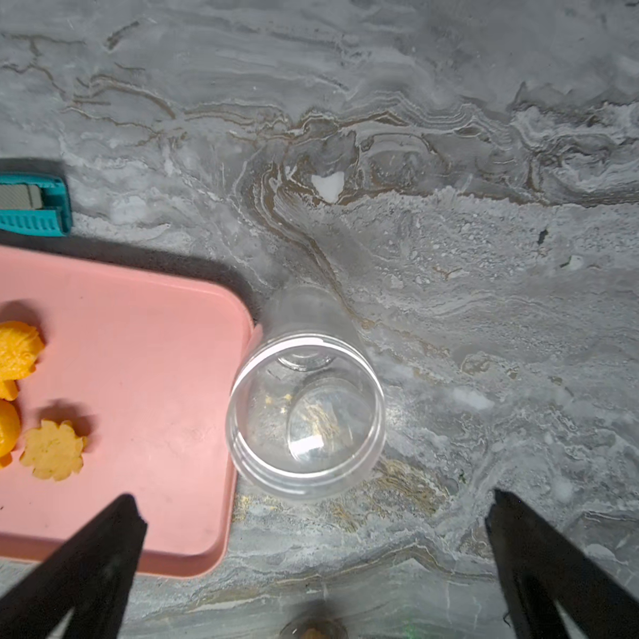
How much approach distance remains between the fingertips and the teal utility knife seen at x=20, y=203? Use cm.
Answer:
15.4 centimetres in the pointing direction.
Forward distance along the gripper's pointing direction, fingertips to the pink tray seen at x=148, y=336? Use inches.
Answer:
Still 5.9 inches.
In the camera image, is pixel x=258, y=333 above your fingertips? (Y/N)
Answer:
Y.
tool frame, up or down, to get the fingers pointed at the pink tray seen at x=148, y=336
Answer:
Move the gripper down.
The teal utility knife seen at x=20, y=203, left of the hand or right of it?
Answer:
Left, I think.
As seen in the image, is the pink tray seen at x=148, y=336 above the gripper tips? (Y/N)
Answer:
Y.
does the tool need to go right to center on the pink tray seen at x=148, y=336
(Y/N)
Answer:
N
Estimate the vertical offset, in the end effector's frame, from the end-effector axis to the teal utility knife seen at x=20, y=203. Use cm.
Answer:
Move 4.7 centimetres up.
